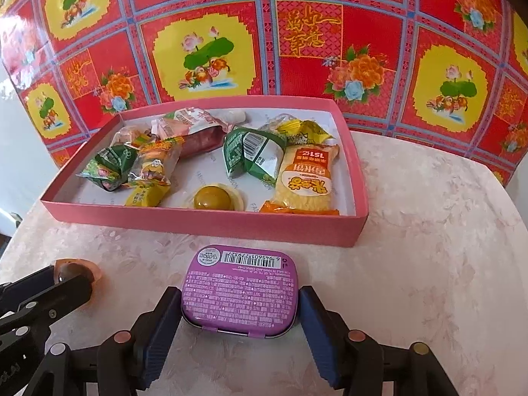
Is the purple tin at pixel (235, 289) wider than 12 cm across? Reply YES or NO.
NO
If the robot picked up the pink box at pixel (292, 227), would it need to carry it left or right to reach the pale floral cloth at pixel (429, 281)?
right
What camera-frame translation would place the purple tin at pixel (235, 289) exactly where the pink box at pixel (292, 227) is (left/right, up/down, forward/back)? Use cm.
right 3.2 cm / up 3.0 cm / forward 2.2 cm
